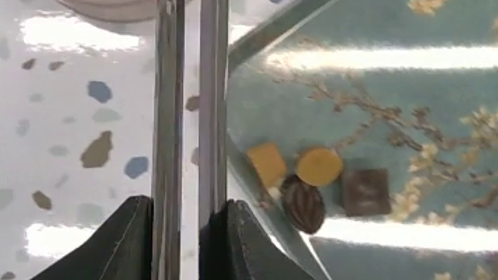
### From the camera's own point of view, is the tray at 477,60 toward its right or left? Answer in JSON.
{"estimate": "right"}

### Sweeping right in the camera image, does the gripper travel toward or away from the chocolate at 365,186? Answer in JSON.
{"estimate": "toward"}

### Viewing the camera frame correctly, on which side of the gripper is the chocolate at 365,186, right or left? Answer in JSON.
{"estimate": "right"}

